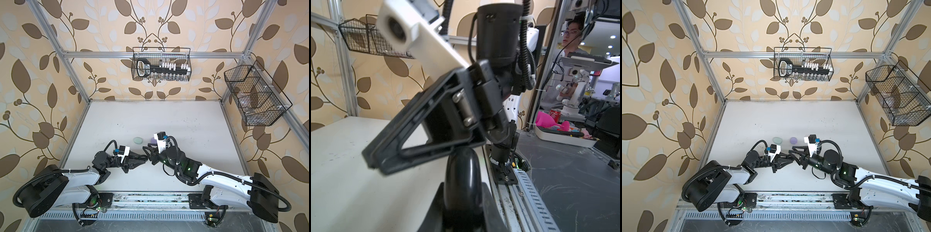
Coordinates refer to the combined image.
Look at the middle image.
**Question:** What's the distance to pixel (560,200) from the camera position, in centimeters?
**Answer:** About 35.1 centimeters.

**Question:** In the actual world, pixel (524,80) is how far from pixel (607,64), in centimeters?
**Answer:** It's about 63.1 centimeters.

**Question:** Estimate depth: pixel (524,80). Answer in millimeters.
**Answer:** Its depth is about 217 millimeters.

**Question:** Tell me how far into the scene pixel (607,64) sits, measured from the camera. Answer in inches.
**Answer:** Around 22.1 inches.

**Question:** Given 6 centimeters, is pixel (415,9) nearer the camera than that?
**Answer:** nope

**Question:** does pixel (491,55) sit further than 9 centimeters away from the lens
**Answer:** yep

